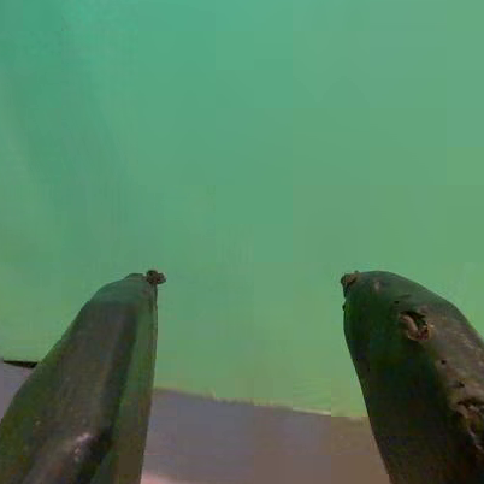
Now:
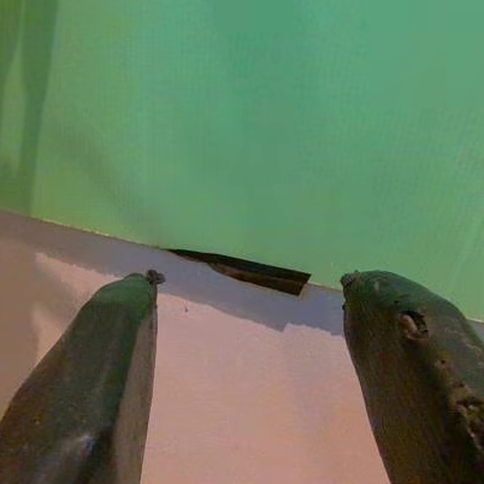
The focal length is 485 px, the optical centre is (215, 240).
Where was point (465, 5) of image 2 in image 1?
[237, 130]
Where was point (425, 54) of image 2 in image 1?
[213, 170]
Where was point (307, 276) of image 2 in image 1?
hidden
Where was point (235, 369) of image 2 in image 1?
hidden
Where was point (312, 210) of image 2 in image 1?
hidden
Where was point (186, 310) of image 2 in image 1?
hidden
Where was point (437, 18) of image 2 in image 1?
[217, 141]
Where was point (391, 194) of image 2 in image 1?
[207, 289]
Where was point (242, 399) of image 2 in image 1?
out of view
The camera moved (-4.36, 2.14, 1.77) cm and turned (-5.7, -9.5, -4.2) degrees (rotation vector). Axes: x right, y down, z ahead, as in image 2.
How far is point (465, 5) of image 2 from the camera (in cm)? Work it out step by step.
Same point in image 1: (237, 130)
Lens distortion: small
With the camera's turn undone = (237, 130) rotated by (5.7, 9.5, 4.2) degrees = (331, 80)
Parallax in x = 331 - 465 = -134 px
Pixels from centre = 331 - 215 = 116 px
Depth = (focal length * move right - pixels from centre * move ahead) / parallax = (485 * (-4.36) - 116 * 1.77) / (-134) = (-2114.6 - 205.32) / (-134) = -2319.92 / (-134) = 17.3 cm
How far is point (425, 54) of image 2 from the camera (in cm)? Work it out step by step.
Same point in image 1: (213, 170)
Lens distortion: small
With the camera's turn undone = (213, 170) rotated by (5.7, 9.5, 4.2) degrees = (302, 121)
Parallax in x = 302 - 425 = -123 px
Pixels from centre = 302 - 215 = 87 px
Depth = (focal length * move right - pixels from centre * move ahead) / parallax = (485 * (-4.36) - 87 * 1.77) / (-123) = (-2114.6 - 153.99) / (-123) = -2268.59 / (-123) = 18.4 cm
